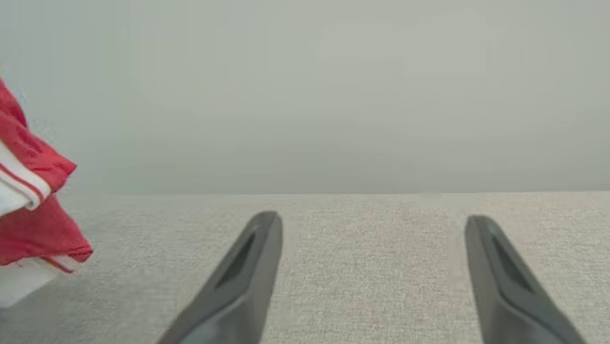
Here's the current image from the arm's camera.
Input: I need to know which is nearer the camera, the point at (594,22) or the point at (604,319).
Output: The point at (604,319).
Input: How far off is the point at (166,181) from whoever took this picture?
Output: 71.7 cm.
Input: Which object lies further away from the lens, the point at (420,115) or the point at (114,284)?
Output: The point at (420,115).
Input: What distance separates the point at (134,42) from the camera?
Output: 62.2 cm.
Input: the depth at the point at (269,35)?
Output: 55.9 cm.
Input: How far off is the point at (114,284) from the point at (269,35)?
Output: 34.4 cm.
